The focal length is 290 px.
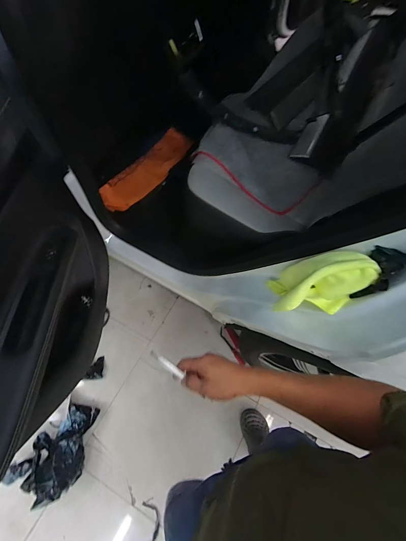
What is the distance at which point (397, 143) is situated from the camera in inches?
31.86

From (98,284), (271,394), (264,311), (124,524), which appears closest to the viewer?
(271,394)

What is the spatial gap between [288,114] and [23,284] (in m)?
1.065

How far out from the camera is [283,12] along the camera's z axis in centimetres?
188.3

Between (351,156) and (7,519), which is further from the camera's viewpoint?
(7,519)

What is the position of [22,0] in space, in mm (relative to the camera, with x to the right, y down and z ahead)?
(-375, -561, 591)

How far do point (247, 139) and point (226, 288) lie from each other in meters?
0.547

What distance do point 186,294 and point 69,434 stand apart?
0.836 meters

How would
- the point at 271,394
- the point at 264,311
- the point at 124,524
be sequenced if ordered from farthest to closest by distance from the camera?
the point at 124,524, the point at 264,311, the point at 271,394

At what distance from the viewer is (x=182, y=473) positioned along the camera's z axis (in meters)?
1.248

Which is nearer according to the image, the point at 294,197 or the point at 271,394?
the point at 271,394

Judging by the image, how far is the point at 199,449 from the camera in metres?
1.269

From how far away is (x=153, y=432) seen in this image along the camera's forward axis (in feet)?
4.384

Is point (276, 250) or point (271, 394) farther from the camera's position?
point (276, 250)

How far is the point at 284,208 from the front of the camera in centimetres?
99.2

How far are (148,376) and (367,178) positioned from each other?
1250 mm

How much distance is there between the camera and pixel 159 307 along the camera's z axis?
62.35 inches

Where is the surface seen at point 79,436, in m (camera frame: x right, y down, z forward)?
(-0.562, 0.756, 1.298)

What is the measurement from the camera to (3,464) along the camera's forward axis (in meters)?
0.453

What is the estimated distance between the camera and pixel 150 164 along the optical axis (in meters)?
1.433

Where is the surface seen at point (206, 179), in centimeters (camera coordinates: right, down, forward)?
(1.1, -30.9, 96.5)

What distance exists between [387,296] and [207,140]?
0.813 meters

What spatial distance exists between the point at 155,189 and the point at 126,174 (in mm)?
182
